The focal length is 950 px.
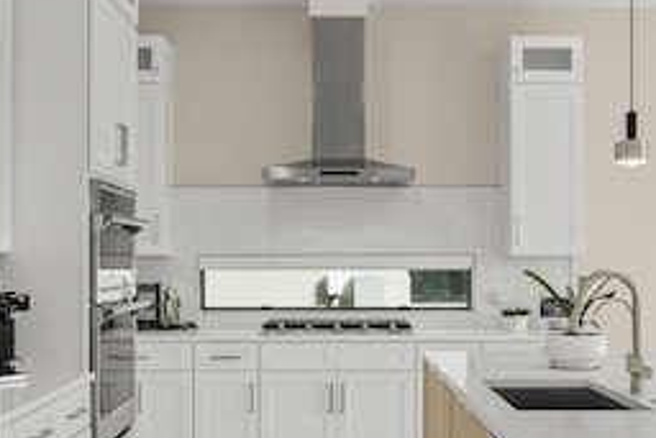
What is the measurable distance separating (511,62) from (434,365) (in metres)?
2.69

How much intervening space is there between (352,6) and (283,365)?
222cm

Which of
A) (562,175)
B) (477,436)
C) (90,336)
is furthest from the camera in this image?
(562,175)

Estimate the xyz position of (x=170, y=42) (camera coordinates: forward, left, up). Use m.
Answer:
(6.01, 0.98, 1.09)

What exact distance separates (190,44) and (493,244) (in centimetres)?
230

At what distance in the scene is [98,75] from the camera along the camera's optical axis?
3.78 metres

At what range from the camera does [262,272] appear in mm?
6127

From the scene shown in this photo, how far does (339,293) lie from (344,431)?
1.05 meters

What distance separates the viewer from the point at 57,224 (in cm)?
354

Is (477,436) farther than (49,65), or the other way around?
(49,65)

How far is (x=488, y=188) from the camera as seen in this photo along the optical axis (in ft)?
19.9

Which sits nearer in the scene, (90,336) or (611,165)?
(90,336)

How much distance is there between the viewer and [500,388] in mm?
3061

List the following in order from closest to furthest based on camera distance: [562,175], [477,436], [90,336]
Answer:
[477,436]
[90,336]
[562,175]

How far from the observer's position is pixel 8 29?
11.6ft

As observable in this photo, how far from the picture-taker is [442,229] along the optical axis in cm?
606

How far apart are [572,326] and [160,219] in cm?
301

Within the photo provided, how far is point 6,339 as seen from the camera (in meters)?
3.20

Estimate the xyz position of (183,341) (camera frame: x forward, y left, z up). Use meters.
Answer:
(5.40, 0.83, -0.71)

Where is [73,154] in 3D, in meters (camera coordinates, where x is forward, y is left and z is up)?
(3.57, 0.95, 0.23)

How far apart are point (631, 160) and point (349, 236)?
2.20 m

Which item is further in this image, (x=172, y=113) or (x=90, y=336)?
(x=172, y=113)

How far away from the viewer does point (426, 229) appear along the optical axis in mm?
6057
